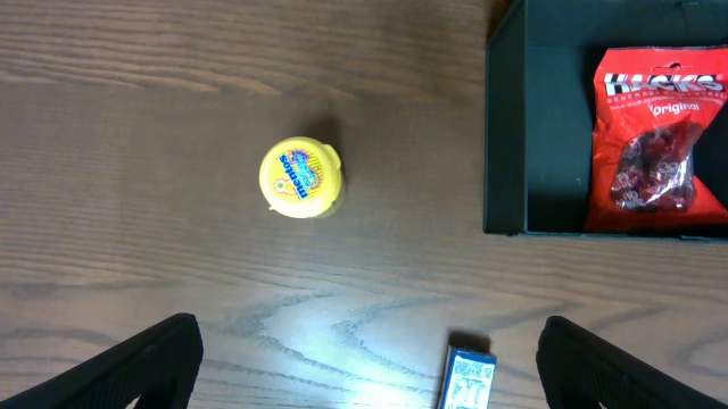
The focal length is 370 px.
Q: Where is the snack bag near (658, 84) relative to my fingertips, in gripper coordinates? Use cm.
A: Measured from the fingertips in the gripper's own frame, the snack bag near (658, 84) lies 24.2 cm right, 2.8 cm up and 24.6 cm forward.
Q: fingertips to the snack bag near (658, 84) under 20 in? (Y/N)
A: Y
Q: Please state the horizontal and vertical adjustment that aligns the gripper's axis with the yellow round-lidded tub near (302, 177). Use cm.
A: To line the gripper up with the yellow round-lidded tub near (302, 177) in its own frame, it should move 4.3 cm left and 2.2 cm down.
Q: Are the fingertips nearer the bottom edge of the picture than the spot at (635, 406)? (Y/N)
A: N.
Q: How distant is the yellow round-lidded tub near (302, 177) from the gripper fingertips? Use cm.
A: The distance separating the yellow round-lidded tub near (302, 177) from the fingertips is 16.8 cm.
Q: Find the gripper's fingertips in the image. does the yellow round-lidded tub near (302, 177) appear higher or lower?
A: In the image, the yellow round-lidded tub near (302, 177) appears higher than the gripper's fingertips.
